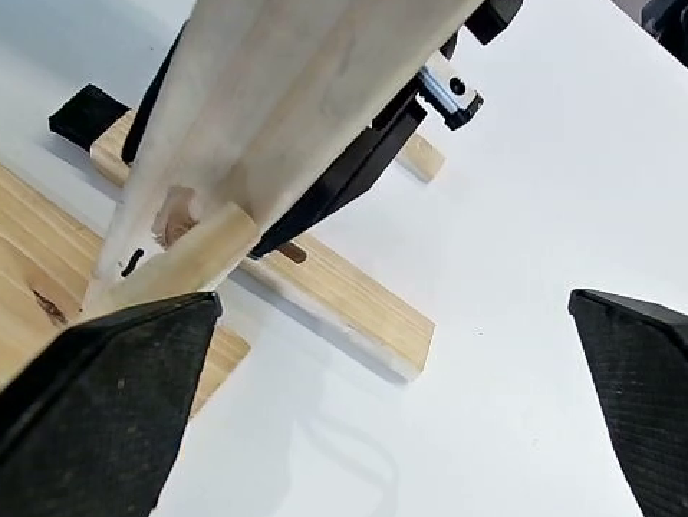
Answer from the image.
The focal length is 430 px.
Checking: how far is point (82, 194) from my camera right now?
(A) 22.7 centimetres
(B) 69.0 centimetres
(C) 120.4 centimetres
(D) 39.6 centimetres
A
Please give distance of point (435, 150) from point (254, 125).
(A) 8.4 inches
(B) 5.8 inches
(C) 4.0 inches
A
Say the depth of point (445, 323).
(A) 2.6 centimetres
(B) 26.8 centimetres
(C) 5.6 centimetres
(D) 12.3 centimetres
B
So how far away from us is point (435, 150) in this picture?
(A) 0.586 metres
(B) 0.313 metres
B
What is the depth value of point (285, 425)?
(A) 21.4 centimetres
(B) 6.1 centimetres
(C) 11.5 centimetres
A
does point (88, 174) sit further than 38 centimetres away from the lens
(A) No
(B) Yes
A
